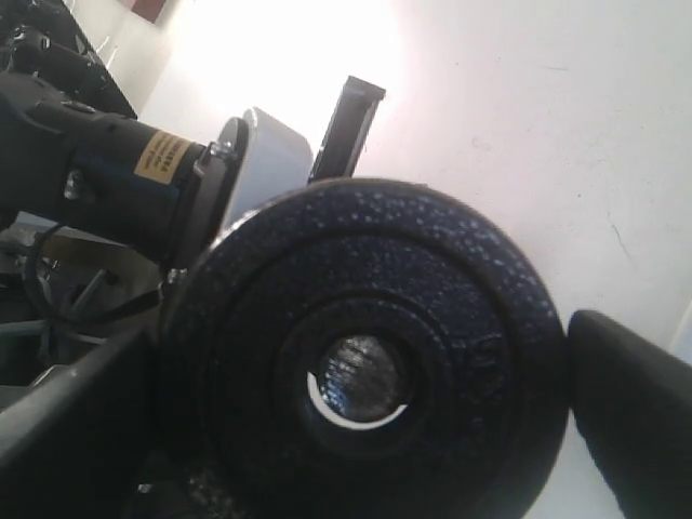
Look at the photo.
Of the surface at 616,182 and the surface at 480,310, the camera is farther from the surface at 616,182.
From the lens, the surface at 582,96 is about 412 millimeters away.
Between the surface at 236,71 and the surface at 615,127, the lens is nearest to the surface at 615,127.
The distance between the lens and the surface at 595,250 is 371 millimeters.
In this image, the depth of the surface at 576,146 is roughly 403 millimeters.
